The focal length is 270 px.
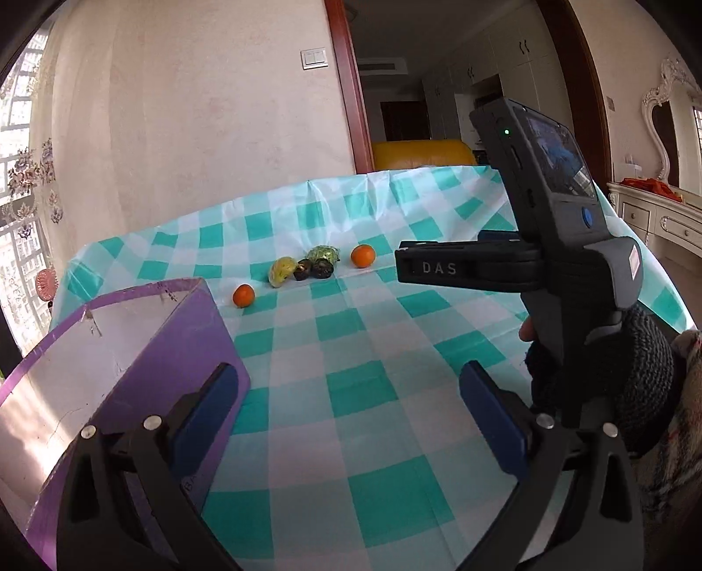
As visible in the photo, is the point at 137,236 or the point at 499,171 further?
the point at 137,236

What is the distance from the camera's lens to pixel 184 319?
166mm

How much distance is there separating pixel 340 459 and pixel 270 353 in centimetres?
16.7

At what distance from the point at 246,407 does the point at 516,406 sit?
0.762 feet

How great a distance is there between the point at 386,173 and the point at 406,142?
115.5cm

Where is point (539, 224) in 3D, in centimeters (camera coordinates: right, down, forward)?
(8.9, -3.1, 10.2)

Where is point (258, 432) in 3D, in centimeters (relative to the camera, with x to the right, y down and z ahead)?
(-7.9, 12.3, 20.0)

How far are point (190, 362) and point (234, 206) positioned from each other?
473 millimetres

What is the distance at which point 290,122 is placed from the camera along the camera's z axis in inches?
31.75

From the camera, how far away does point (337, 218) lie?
577 millimetres

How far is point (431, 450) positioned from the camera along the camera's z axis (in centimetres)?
16.4

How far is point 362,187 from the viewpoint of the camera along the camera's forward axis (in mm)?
580

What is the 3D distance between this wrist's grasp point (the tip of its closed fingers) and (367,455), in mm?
96

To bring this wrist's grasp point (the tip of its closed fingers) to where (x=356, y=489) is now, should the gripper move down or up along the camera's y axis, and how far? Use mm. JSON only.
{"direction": "down", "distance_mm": 100}

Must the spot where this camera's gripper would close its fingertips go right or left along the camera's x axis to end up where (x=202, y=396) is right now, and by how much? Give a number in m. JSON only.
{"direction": "left", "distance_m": 0.051}

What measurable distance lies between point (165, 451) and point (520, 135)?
0.186 m

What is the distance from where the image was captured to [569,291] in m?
0.093

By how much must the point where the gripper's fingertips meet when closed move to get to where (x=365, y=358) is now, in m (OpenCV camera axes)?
(0.016, 0.036, 0.141)

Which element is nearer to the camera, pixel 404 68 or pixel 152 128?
pixel 152 128

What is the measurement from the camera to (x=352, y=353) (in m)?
0.283

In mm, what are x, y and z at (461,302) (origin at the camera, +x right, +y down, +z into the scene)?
(147, 18, 335)

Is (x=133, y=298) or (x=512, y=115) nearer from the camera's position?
(x=512, y=115)

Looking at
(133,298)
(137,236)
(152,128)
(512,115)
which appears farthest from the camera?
(152,128)

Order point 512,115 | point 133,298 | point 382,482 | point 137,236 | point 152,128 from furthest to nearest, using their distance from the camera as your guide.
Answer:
point 152,128, point 137,236, point 133,298, point 382,482, point 512,115

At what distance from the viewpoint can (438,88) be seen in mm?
2828

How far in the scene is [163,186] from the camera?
32.51 inches

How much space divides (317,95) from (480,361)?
3.134ft
